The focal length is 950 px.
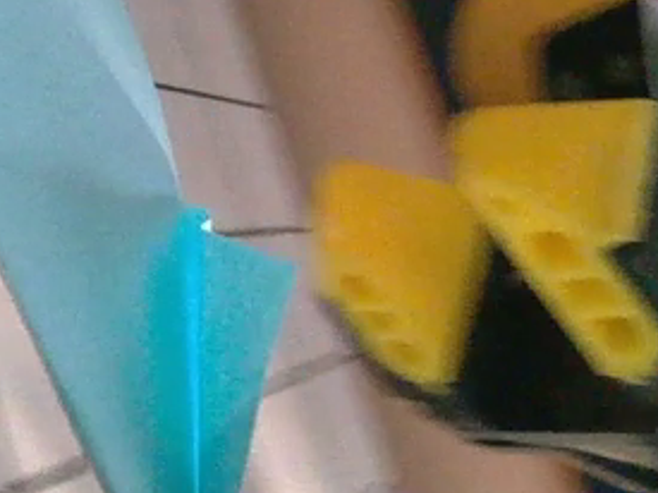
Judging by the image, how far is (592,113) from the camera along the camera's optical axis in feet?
0.665

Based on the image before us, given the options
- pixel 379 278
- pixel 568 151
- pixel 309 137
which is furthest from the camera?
pixel 309 137

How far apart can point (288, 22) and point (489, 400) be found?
0.591 metres

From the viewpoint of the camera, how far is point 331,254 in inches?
9.63

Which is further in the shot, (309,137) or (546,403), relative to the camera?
(309,137)

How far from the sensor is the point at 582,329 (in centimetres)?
21.1

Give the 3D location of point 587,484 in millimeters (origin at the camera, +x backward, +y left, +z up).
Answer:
(-745, -191, -179)

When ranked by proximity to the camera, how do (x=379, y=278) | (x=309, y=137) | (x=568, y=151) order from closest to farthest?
1. (x=568, y=151)
2. (x=379, y=278)
3. (x=309, y=137)

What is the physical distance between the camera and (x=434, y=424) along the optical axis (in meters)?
0.775

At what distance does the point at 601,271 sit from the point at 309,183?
0.593 metres

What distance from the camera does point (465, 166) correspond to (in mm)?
200

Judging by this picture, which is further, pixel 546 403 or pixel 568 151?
pixel 546 403

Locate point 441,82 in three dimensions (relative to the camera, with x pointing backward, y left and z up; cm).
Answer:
(-77.1, -8.6, 12.9)

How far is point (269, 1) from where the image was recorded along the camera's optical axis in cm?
80.7

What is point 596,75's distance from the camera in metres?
0.289

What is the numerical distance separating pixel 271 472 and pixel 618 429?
0.355 m

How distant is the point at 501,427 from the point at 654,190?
0.286 feet

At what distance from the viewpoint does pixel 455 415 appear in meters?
0.266

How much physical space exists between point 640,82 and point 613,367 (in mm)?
101

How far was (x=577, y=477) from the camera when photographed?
74.6 cm

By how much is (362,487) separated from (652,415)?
0.468 meters

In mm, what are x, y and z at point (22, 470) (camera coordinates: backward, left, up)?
(-370, 124, -91)
